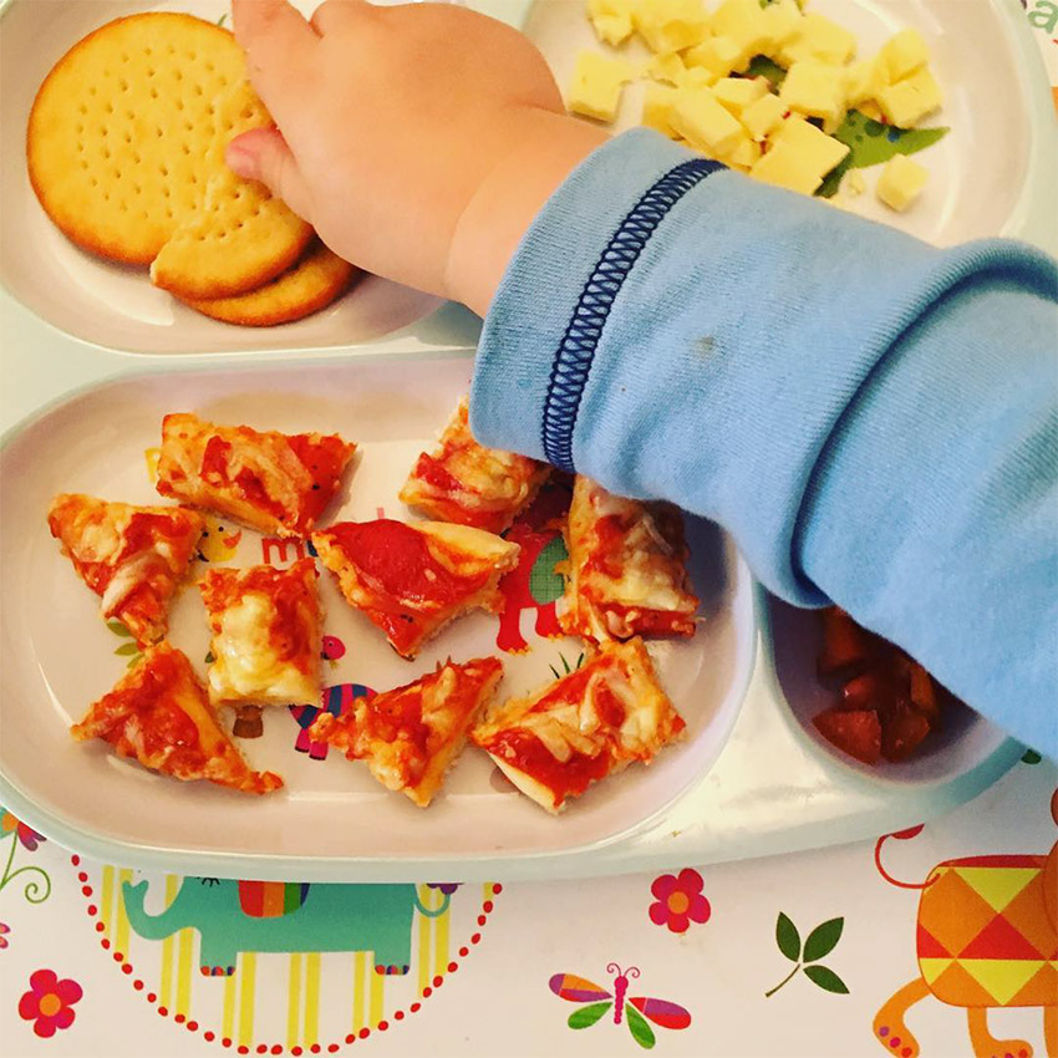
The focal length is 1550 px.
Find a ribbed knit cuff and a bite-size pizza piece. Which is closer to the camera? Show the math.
Ribbed knit cuff: pixel (558, 286), depth: about 33.8 cm
Bite-size pizza piece: pixel (169, 726), depth: about 38.8 cm
Compare the depths: 33.8 < 38.8
Closer to the camera: ribbed knit cuff
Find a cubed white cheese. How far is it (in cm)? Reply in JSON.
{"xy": [786, 169], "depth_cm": 42.2}
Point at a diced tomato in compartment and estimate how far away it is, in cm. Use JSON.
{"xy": [852, 732], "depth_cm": 39.1}
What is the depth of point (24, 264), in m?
0.434
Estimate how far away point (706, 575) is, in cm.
41.0
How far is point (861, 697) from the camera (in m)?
0.394
